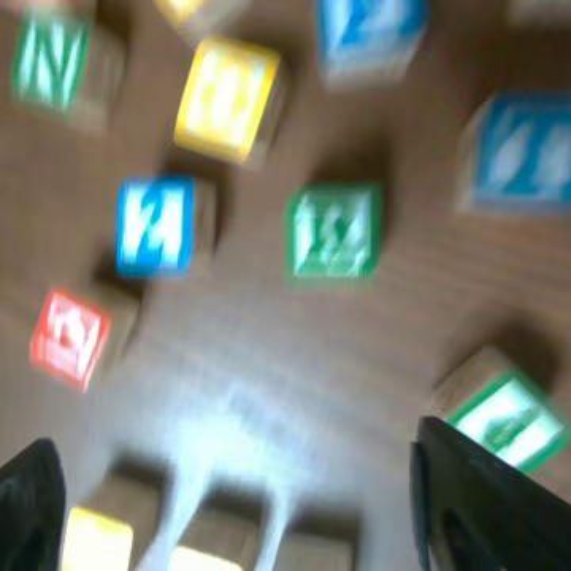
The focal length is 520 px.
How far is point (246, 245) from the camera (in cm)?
21.3
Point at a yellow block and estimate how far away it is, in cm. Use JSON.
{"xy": [233, 72], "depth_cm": 17.7}
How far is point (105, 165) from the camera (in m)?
0.226
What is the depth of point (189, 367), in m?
0.227
